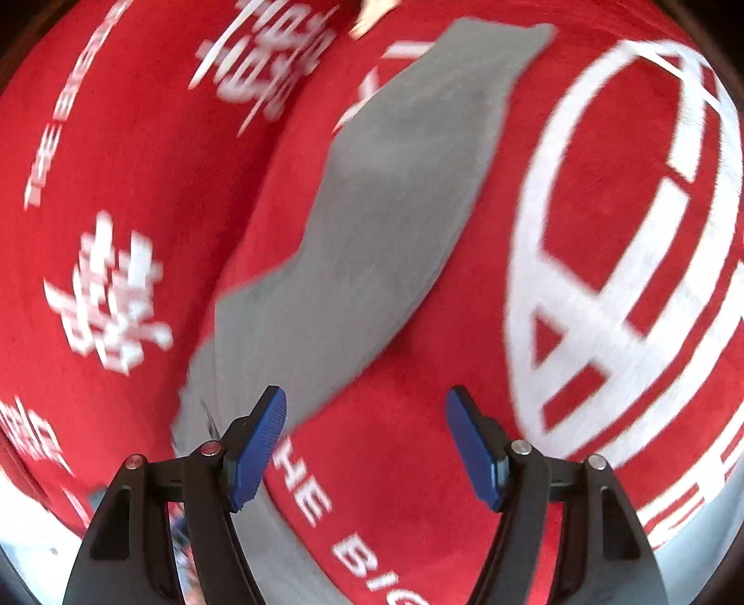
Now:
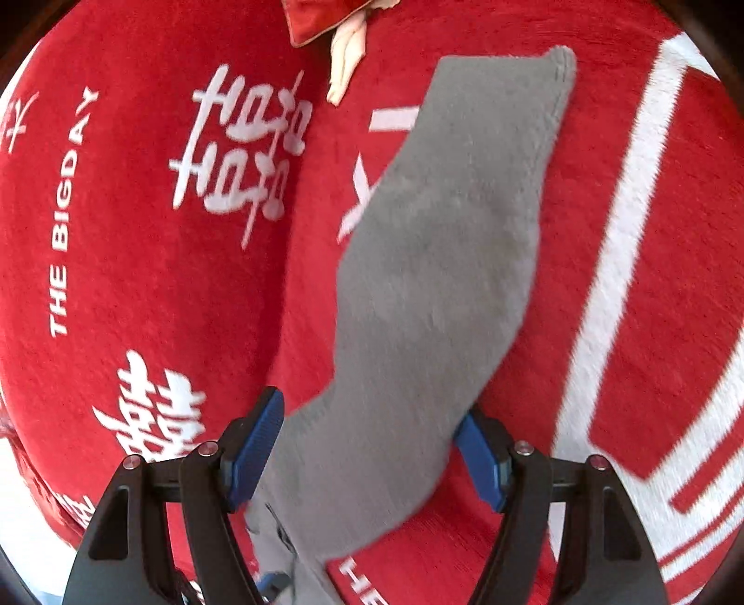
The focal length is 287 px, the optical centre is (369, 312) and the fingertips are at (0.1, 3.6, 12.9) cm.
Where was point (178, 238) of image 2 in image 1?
[182, 117]
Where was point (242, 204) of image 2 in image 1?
[248, 99]
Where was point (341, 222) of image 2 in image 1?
[341, 115]
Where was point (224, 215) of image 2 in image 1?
[231, 104]
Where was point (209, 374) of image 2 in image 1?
[174, 248]
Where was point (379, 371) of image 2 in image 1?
[355, 228]
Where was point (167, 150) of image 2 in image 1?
[199, 39]
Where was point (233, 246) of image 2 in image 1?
[230, 133]
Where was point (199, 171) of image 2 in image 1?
[222, 63]
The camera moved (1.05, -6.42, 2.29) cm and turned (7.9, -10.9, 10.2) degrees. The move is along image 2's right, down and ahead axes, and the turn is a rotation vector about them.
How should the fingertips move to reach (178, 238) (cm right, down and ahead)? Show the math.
In image 1: (182, 117)
Lens distortion: too large to triangulate
Estimated depth: about 22.8 cm
Right of the camera: about -18.6 cm
Down from the camera: about -7.2 cm
From the fingertips = (right, down, depth) - fingertips = (-18.6, -7.2, 22.8) - (0.1, 3.6, 12.9) = (-18.7, -10.8, 9.9) cm
If I closed now, would that point be between the fingertips? no
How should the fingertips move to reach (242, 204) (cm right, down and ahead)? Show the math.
In image 1: (248, 99)
Lens distortion: too large to triangulate
Estimated depth: about 25.5 cm
Right of the camera: about -12.8 cm
Down from the camera: about -11.0 cm
From the fingertips = (right, down, depth) - fingertips = (-12.8, -11.0, 25.5) - (0.1, 3.6, 12.9) = (-12.9, -14.6, 12.6) cm
If I closed now, would that point be between the fingertips? no
